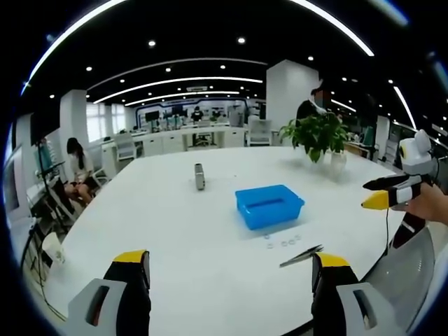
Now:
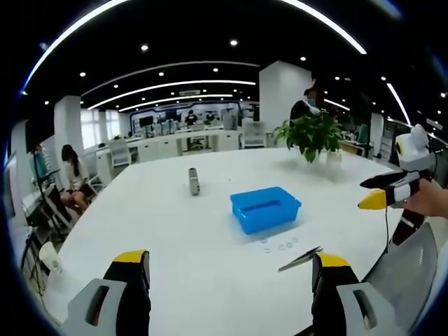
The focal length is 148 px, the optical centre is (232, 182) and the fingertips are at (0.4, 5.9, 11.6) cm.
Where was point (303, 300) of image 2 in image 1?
[303, 299]
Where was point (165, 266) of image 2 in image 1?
[168, 260]
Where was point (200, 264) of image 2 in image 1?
[203, 258]
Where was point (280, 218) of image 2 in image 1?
[283, 215]
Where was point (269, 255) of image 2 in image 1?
[271, 251]
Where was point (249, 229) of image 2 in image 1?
[253, 225]
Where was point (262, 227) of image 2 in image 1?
[265, 224]
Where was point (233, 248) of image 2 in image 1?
[236, 243]
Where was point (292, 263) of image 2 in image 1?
[293, 259]
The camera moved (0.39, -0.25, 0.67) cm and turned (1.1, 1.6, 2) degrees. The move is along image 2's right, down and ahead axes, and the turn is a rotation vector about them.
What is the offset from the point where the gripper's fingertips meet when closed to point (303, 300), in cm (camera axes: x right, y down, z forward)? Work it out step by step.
Match in image 1: (303, 299)
Lens distortion: too large to triangulate
Estimated depth ≈ 17.1 cm
Right of the camera ≈ 12.1 cm
Down from the camera ≈ 20.3 cm
From the fingertips = (right, down, depth) - fingertips = (12.1, 20.3, 17.1) - (0.4, 5.9, 11.6) = (11.7, 14.4, 5.5) cm
Would closing now pinch that exact spot? no
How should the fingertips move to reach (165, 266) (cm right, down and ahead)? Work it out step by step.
Match in image 1: (168, 260)
Lens distortion: too large to triangulate
Estimated depth ≈ 24.8 cm
Right of the camera ≈ -13.9 cm
Down from the camera ≈ 17.3 cm
From the fingertips = (right, down, depth) - fingertips = (-13.9, 17.3, 24.8) - (0.4, 5.9, 11.6) = (-14.3, 11.4, 13.2) cm
Would closing now pinch that exact spot? no
